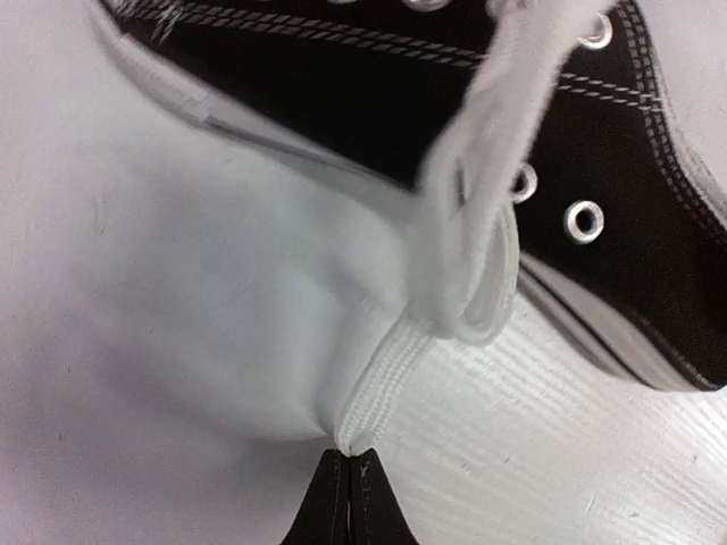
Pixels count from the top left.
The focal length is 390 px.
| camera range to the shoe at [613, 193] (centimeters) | 6.8 |
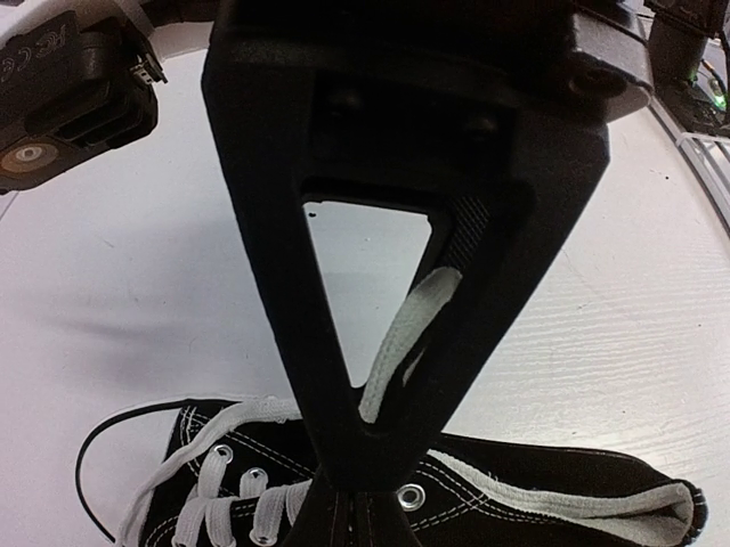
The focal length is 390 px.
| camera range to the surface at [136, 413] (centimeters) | 14.4 |
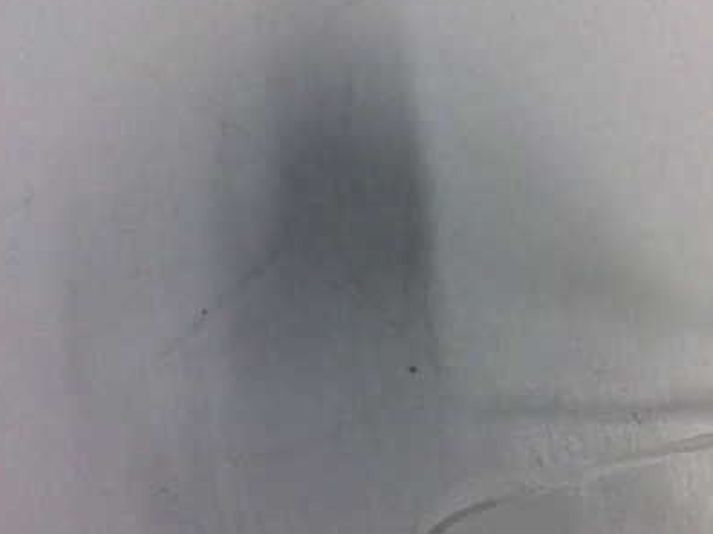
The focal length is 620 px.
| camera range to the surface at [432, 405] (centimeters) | 13.7 |
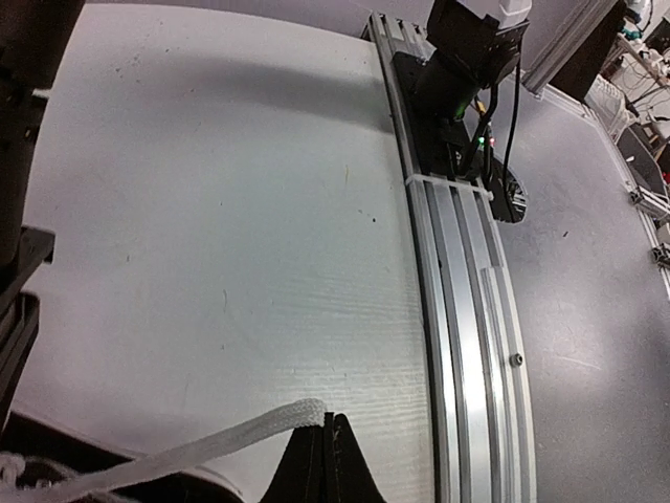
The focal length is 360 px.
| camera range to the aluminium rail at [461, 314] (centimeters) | 26.5 |
